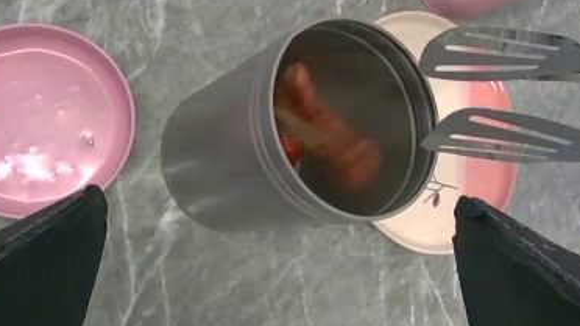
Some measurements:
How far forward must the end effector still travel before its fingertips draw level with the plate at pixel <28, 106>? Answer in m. Looks like 0.161 m.
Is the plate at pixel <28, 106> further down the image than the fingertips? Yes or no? No.
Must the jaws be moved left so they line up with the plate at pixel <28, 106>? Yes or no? Yes.
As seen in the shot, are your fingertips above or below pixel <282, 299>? The fingertips appear above pixel <282, 299> in the shot.
